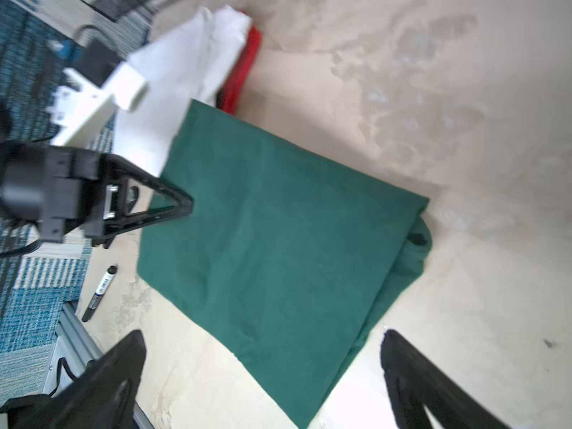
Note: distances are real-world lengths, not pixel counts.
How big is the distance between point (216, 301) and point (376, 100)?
257mm

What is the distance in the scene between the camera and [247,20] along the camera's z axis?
30.6 centimetres

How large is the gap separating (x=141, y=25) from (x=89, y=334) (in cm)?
71.3

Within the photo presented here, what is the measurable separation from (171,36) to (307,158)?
314mm

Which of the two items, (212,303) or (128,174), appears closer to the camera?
(128,174)

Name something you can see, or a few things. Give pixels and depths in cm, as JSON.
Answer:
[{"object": "folded white t-shirt", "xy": [190, 63], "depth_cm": 31.2}]

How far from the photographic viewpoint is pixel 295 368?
23.6 cm

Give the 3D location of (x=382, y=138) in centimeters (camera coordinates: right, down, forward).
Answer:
(9.3, -6.9, 24.5)

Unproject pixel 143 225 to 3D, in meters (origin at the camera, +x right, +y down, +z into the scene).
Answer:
(-0.131, 0.009, 0.209)

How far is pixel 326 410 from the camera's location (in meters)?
0.229

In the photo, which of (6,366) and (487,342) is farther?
(6,366)

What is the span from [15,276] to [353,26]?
78.1 cm

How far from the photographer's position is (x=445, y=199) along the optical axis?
8.39 inches

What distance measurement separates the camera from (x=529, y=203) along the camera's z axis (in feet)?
0.620

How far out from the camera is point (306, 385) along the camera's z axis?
0.763ft

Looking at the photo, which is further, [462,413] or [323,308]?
[323,308]

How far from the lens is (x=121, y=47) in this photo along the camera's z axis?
0.563 m

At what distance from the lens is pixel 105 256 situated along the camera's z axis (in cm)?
48.9
